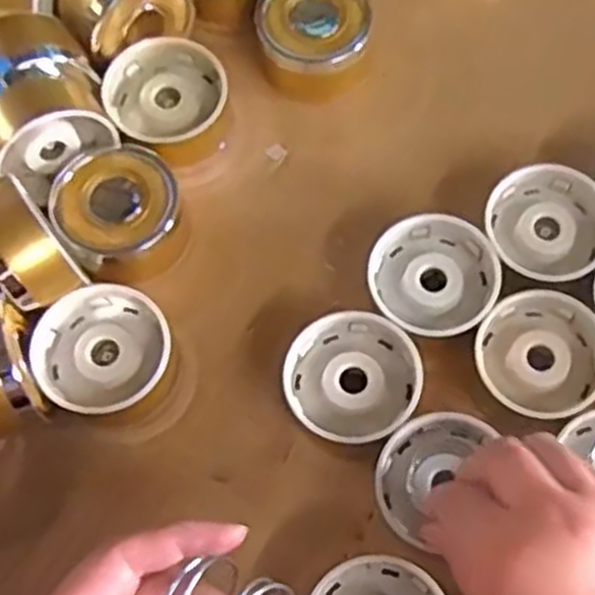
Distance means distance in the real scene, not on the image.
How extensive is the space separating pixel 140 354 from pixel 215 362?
0.126 feet

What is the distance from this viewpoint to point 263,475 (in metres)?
0.405

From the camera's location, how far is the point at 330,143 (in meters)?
0.489

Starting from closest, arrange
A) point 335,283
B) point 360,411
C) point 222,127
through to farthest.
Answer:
point 360,411 < point 335,283 < point 222,127

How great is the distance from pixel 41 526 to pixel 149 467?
62 millimetres

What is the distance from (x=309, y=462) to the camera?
0.406 metres

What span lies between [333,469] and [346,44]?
0.241m

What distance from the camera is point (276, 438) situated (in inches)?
16.19

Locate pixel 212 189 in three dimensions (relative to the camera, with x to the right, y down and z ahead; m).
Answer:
(-0.046, -0.058, 0.470)

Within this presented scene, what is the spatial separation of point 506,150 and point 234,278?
6.85 inches

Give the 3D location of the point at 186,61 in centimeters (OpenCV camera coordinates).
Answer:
(-6.1, -13.1, 49.0)

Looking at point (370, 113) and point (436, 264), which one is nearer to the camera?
point (436, 264)

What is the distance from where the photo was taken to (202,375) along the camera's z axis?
1.406ft

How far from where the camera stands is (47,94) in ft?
1.494

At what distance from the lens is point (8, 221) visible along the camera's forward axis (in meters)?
0.420

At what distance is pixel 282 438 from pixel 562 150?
0.776ft

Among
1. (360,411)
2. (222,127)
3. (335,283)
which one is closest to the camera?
(360,411)

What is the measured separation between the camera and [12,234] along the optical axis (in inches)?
16.51

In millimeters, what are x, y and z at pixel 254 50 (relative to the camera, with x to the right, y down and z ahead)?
(-23, -146, 515)

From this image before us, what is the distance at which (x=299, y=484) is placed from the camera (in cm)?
40.2

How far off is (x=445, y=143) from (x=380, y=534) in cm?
22.8

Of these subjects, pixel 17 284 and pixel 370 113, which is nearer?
pixel 17 284

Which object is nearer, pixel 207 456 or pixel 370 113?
pixel 207 456
